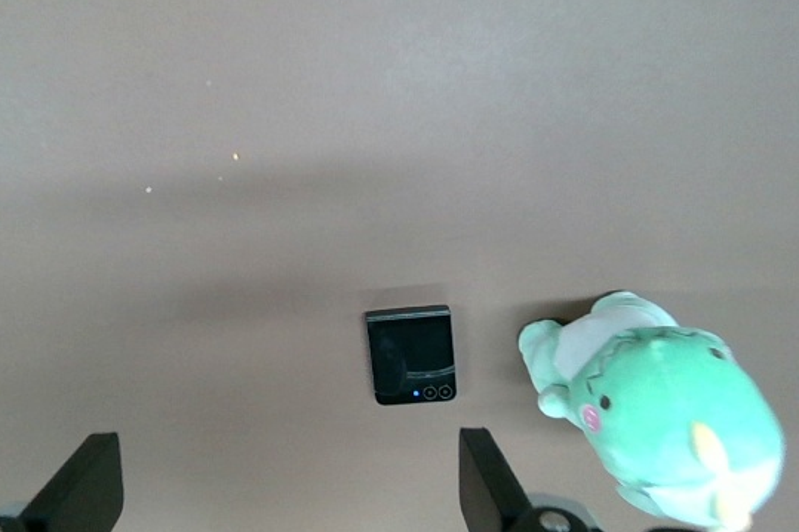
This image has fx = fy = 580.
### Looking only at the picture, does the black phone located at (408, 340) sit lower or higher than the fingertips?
In the picture, the black phone located at (408, 340) appears higher than the fingertips.

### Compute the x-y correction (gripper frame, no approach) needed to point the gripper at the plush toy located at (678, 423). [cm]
Shift 20.0 cm to the right and 5.9 cm down.

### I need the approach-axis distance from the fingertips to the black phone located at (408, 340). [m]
Close to 0.319 m.

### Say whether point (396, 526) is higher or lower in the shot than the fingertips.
Point (396, 526) is lower in the shot.

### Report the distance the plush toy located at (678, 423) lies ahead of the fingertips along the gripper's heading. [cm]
About 13.4 cm.

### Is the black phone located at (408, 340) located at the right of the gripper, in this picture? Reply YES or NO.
YES

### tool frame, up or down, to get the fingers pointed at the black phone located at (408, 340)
You'd move down.

